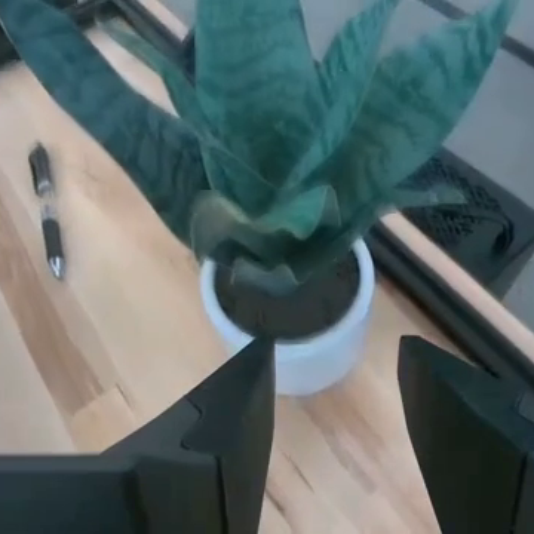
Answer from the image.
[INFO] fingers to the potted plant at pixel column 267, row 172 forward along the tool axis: 10.4 centimetres
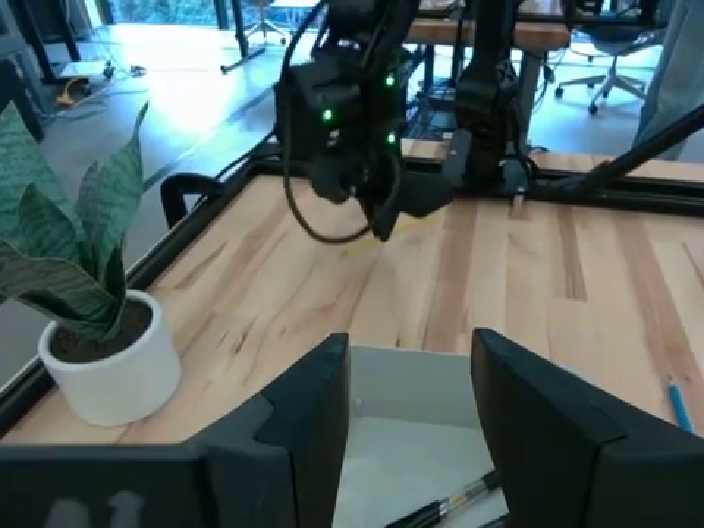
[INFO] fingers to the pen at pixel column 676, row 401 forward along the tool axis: 25.1 centimetres
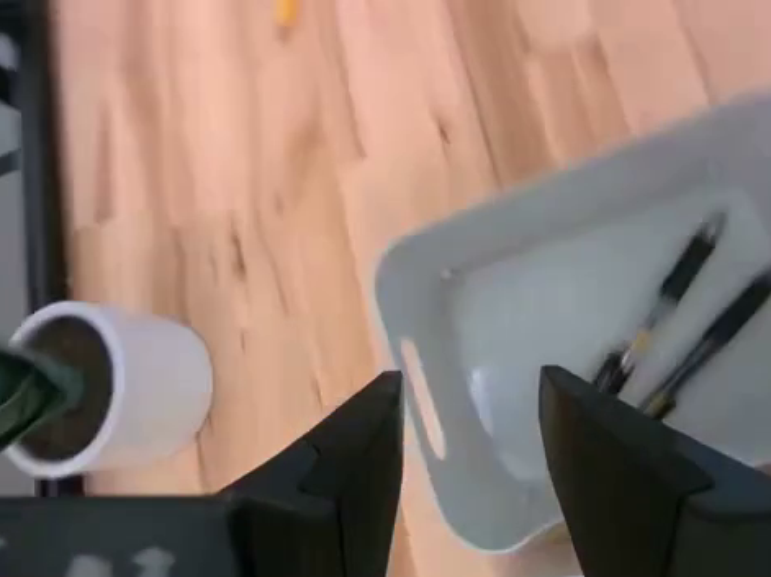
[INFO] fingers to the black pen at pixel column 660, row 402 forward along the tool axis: 13.4 centimetres
